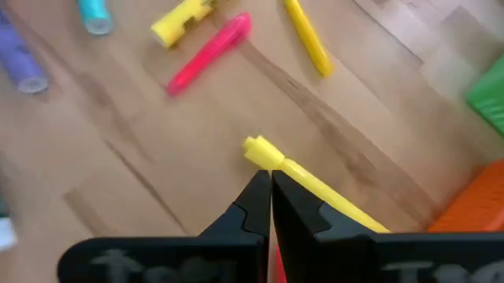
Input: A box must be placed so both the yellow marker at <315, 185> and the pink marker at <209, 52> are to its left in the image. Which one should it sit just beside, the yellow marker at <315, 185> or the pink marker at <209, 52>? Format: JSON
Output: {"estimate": "the yellow marker"}
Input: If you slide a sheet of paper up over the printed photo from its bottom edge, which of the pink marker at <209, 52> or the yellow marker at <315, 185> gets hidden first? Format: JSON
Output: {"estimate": "the yellow marker"}
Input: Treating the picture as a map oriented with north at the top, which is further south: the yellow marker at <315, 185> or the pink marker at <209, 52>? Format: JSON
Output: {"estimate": "the yellow marker"}
